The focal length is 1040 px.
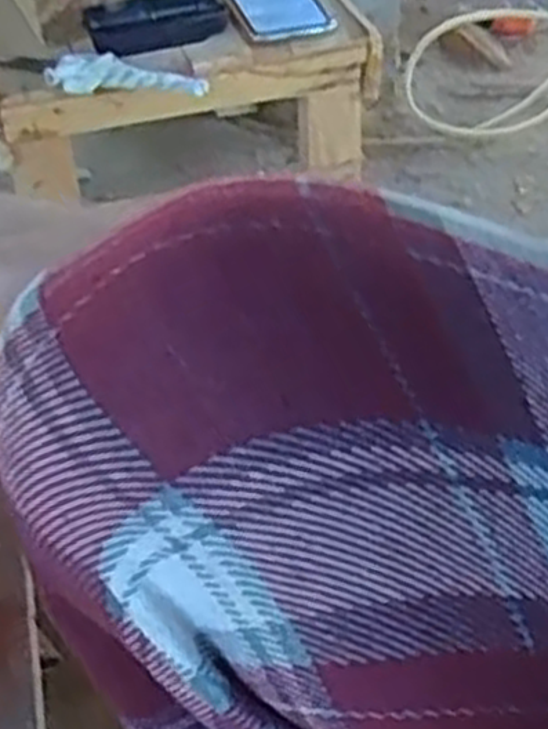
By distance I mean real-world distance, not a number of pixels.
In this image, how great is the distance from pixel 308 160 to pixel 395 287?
735 mm

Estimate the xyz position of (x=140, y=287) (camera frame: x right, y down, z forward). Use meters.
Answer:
(-0.027, -0.015, 0.216)

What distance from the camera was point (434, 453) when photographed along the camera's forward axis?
0.216 metres

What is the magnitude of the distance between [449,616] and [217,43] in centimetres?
72.2

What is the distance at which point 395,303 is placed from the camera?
221mm

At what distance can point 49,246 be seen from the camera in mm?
344

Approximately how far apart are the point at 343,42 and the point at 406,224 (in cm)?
69.0

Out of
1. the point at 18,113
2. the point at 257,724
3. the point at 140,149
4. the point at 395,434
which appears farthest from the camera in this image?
the point at 140,149

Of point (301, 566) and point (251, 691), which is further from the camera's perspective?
point (251, 691)

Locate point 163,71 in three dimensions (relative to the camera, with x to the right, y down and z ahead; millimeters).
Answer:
(-84, -225, 834)

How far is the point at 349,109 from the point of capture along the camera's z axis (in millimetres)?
930

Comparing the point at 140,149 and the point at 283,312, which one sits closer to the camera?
the point at 283,312

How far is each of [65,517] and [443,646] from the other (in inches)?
3.44

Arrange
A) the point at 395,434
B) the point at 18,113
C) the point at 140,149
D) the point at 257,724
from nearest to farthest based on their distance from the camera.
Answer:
1. the point at 395,434
2. the point at 257,724
3. the point at 18,113
4. the point at 140,149

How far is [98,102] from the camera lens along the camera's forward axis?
2.749ft

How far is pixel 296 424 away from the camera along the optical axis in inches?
8.18

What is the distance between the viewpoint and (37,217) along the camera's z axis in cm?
36.1

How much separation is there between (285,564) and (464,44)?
126.8cm

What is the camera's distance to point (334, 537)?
21.3cm

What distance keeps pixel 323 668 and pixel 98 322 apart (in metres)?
0.088

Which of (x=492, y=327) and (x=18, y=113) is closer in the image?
(x=492, y=327)

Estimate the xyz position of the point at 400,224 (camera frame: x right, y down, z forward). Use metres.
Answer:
(0.029, -0.032, 0.239)

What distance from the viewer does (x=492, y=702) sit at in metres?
0.228
